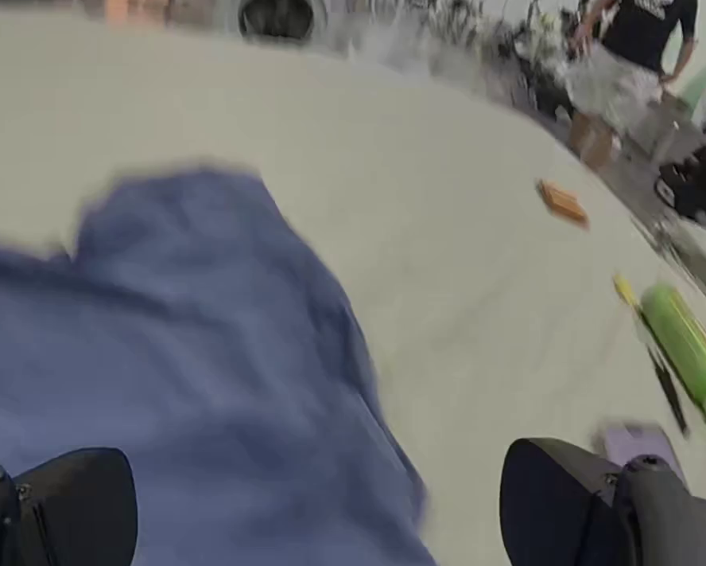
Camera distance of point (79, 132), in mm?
Around 428 millimetres.
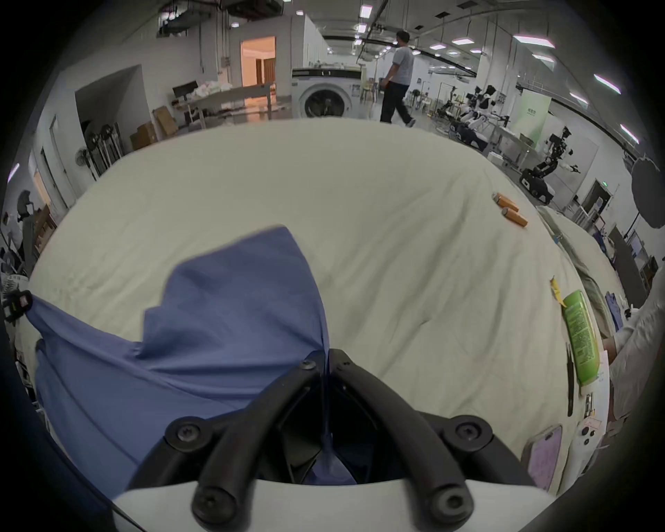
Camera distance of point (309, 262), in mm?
Around 202 millimetres.
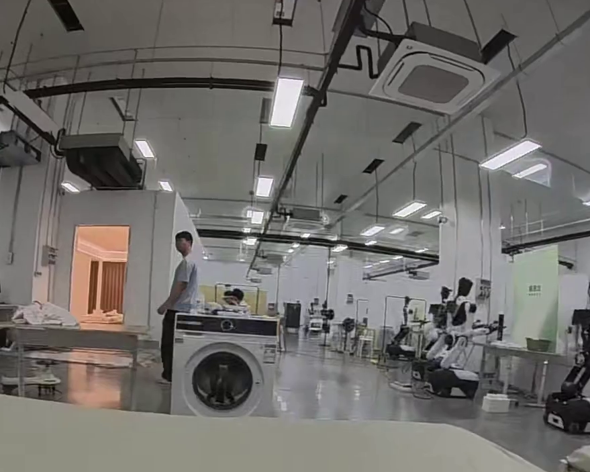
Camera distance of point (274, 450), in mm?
Around 741 millimetres.
